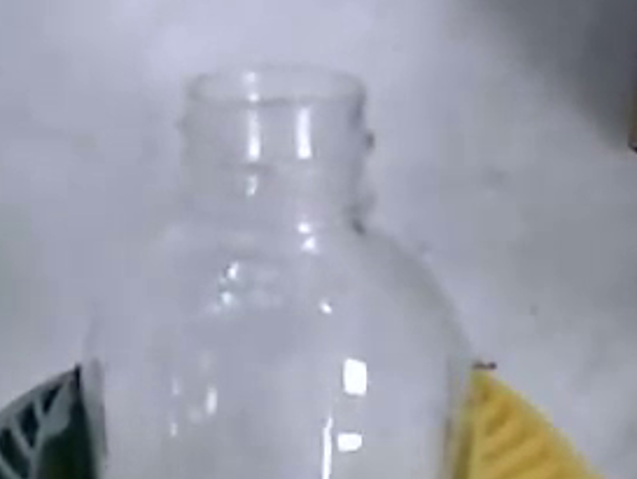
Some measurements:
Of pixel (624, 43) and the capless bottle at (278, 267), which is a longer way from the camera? Pixel (624, 43).
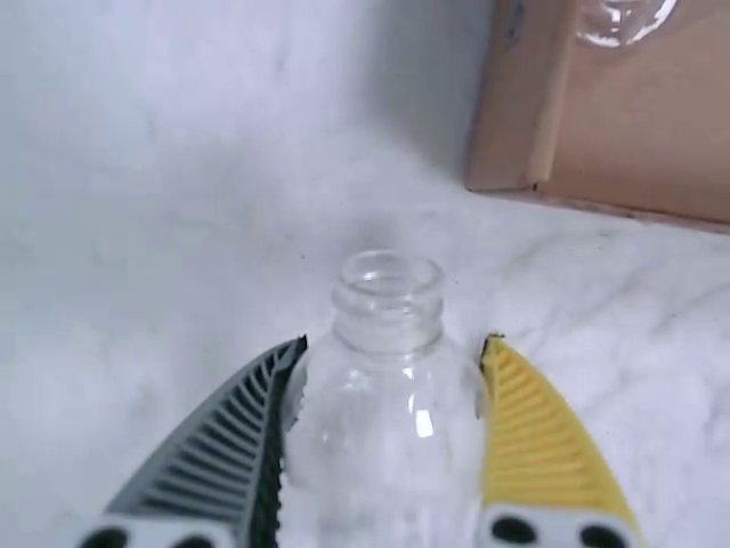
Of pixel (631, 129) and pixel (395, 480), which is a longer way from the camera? Pixel (631, 129).
